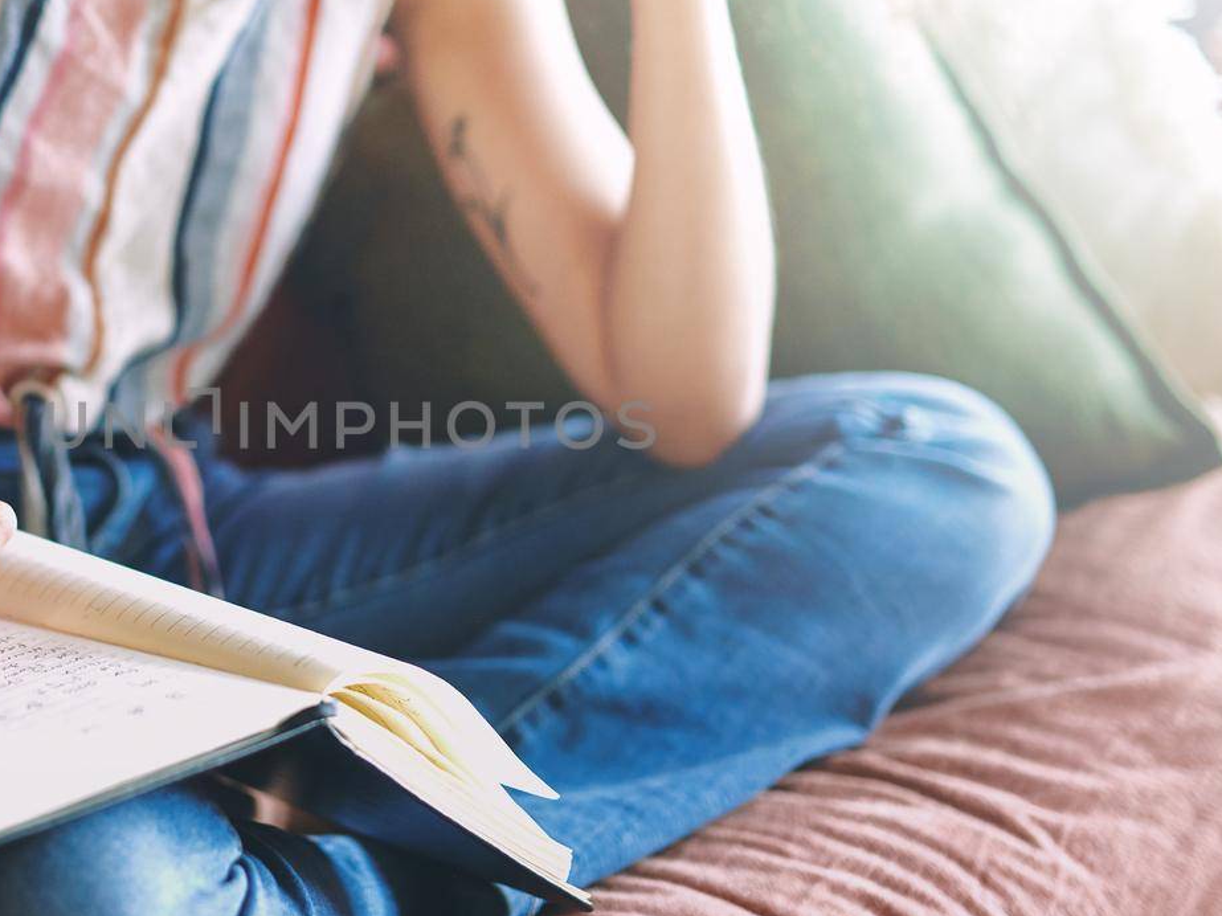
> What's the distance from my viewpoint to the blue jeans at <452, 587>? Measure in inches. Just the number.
30.6
